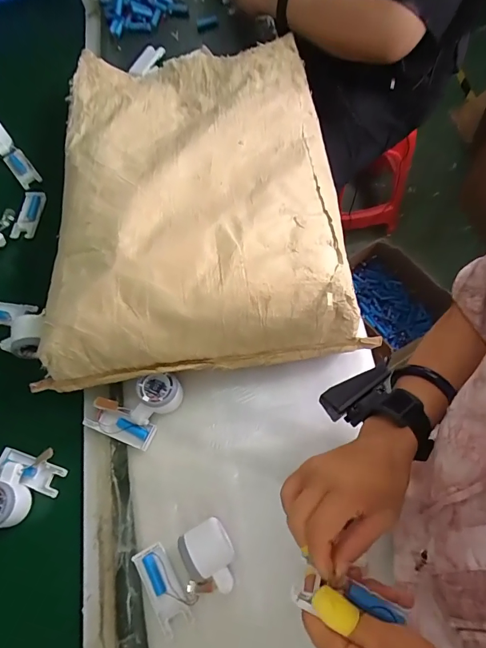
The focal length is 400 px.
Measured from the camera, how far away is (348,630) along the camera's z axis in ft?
0.882

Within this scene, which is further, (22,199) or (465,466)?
(22,199)

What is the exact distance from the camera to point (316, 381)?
603 mm

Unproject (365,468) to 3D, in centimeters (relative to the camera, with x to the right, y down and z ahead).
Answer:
(9.8, 11.6, 30.8)

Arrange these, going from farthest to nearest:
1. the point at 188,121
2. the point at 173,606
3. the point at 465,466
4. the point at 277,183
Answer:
the point at 188,121, the point at 277,183, the point at 173,606, the point at 465,466

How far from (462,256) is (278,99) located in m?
1.229

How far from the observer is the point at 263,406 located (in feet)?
1.958

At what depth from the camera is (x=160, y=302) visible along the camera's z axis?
1.714ft

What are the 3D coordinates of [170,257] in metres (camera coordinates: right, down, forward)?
(-0.098, -0.089, 0.552)

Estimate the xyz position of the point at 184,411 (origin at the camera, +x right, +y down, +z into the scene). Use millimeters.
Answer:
(-86, 132, 588)

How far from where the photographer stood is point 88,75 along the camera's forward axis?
2.623 ft

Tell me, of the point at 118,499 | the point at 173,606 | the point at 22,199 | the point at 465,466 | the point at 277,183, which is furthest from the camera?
the point at 22,199

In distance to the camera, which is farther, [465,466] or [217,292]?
[217,292]

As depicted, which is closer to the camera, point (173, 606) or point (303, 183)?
point (173, 606)

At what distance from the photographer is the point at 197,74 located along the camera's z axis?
805mm

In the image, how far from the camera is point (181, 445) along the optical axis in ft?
1.871

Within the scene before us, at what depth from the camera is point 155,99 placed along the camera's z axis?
29.29 inches

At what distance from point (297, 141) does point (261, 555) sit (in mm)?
653

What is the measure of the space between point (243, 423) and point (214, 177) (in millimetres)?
381

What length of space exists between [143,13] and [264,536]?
1103 millimetres

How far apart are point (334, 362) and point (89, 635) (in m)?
0.482

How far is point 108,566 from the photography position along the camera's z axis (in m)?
0.512

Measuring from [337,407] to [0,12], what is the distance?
3.991 ft
